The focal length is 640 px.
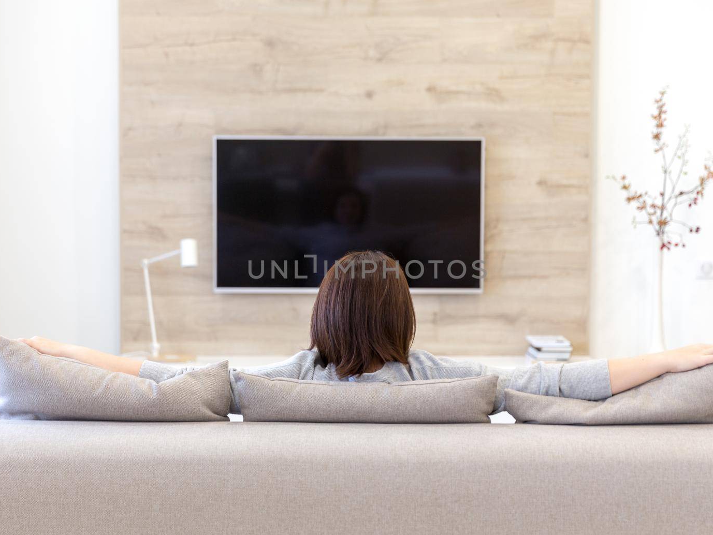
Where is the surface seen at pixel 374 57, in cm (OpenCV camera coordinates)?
(10, -117, 355)

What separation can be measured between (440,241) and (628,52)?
1.50 meters

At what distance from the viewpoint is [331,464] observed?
43.0 inches

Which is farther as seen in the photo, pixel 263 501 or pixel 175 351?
pixel 175 351

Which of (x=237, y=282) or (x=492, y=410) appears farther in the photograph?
(x=237, y=282)

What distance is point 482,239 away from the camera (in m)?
3.55

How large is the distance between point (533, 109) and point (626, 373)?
2.62 metres

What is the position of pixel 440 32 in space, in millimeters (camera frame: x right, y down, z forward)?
(467, -1308, 3530)

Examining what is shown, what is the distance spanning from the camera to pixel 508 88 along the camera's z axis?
3.54 m

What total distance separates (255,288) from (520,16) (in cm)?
213

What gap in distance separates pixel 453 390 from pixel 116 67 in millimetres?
3202

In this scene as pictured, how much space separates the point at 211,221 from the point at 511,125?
178 centimetres

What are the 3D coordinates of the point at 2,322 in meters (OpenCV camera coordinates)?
(-2.03, 0.32, 3.67)

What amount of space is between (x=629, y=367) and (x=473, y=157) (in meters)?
2.46

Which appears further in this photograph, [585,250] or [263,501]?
[585,250]

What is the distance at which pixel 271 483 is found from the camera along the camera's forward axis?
1.09 metres

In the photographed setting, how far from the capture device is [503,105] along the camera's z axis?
3544 mm

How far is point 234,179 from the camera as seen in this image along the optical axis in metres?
3.58

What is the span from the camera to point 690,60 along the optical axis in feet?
11.4

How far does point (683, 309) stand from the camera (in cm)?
353

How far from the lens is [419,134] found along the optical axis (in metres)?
3.57
